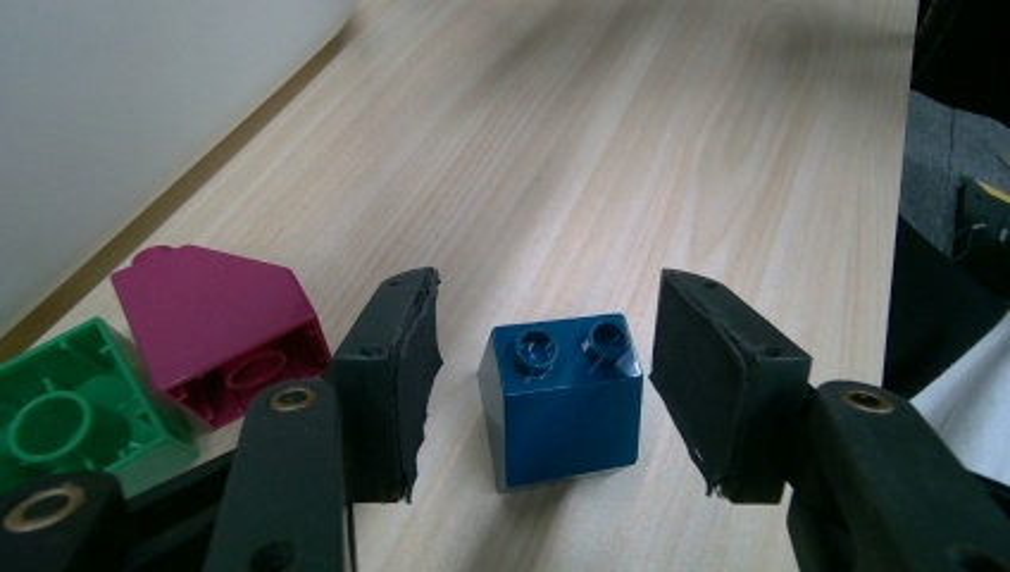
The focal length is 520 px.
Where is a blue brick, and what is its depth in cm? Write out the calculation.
Position in the image: (568, 399)
Endpoints: (550, 320), (577, 475)
Apparent span = sqrt((577 - 550)^2 + (475 - 320)^2) = 157 px
Real span: about 3.6 cm
Depth = focal length * real span / apparent span = 520 * 3.6 / 157 = 11.9 cm
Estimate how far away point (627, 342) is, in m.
0.113
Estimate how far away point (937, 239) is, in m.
1.078
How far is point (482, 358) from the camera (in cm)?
12.8
